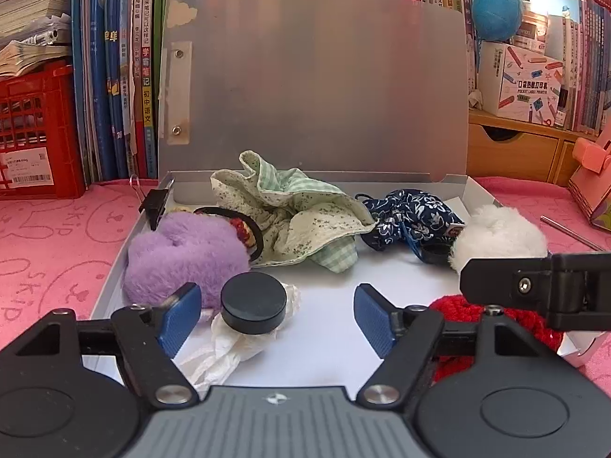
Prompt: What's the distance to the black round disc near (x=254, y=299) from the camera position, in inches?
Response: 6.6 in

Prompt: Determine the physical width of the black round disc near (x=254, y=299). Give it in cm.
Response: 3.1 cm

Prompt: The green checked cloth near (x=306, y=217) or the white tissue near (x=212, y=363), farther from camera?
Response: the green checked cloth

